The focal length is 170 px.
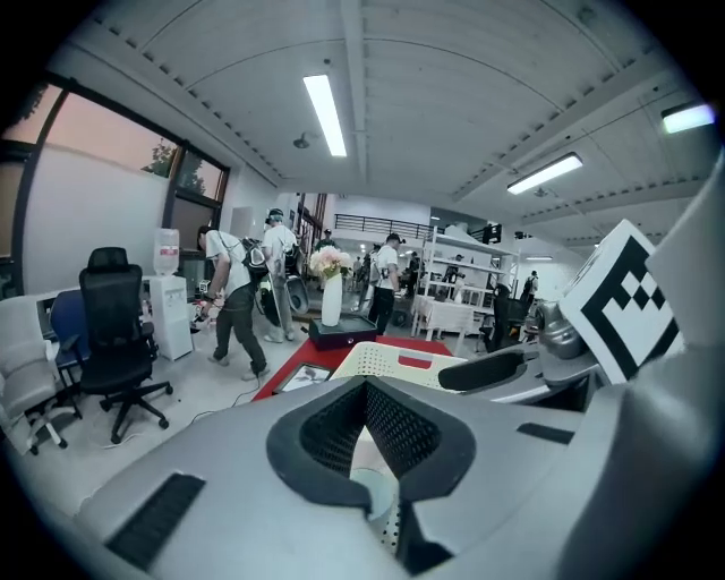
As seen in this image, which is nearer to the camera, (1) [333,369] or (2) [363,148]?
(1) [333,369]

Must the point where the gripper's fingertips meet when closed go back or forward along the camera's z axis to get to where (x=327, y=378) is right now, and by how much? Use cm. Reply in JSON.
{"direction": "forward", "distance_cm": 30.7}

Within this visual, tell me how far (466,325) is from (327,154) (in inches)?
133.42

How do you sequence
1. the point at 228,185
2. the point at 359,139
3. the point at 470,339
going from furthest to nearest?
the point at 470,339, the point at 228,185, the point at 359,139

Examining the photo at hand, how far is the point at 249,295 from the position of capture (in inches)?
49.03

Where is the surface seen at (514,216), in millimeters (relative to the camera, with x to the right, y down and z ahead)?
(3599, -1820, 3047)

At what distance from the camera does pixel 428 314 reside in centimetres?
216.6

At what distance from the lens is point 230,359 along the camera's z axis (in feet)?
4.93

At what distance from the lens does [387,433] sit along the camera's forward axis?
3.06 inches

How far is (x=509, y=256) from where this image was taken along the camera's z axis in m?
3.09

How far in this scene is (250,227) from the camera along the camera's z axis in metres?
2.17

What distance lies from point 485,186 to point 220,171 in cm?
433.8

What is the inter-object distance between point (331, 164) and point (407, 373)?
136.76 inches

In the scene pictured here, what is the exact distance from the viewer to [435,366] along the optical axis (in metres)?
0.33

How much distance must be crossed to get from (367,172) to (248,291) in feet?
9.49

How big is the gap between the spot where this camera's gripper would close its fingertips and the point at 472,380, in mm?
113

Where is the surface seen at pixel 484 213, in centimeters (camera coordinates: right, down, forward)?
(269.3, -177.8, 311.2)

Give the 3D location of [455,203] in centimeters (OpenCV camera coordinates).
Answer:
(195.4, -189.2, 307.1)

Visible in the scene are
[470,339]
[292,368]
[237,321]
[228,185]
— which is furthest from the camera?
[470,339]

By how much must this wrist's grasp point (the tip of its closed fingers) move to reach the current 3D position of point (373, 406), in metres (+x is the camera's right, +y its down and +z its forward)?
(-0.001, 0.015, -0.016)

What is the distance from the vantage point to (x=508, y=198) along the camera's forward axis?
8.290 ft

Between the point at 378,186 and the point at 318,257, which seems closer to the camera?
the point at 318,257

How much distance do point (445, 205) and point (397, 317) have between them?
2.58 metres

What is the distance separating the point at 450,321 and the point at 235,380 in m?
2.52

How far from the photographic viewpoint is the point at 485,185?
214.6cm

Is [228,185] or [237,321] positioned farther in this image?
[228,185]

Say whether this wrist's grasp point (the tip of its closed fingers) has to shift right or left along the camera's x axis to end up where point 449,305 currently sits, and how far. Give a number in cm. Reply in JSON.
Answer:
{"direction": "right", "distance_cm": 113.6}
